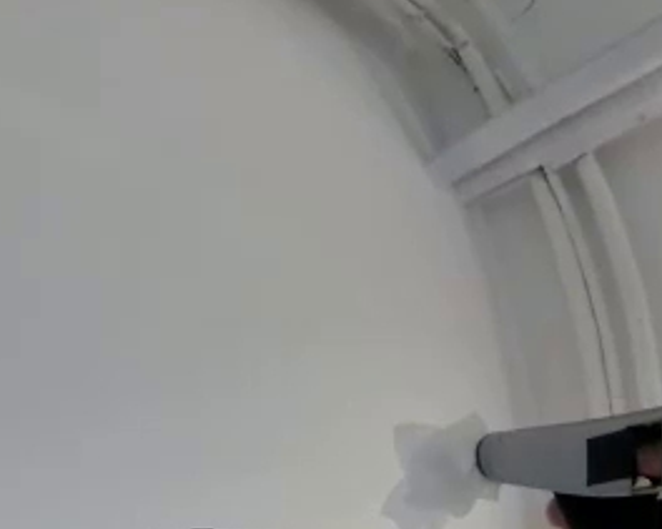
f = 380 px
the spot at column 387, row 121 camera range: 1478 mm
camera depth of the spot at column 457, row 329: 1214 mm
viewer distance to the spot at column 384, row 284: 995 mm
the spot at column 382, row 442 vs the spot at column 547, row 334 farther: the spot at column 547, row 334
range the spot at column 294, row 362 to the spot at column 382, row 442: 283 mm
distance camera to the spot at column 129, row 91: 671 mm
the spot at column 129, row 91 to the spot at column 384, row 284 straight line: 729 mm
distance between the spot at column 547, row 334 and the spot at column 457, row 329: 575 mm
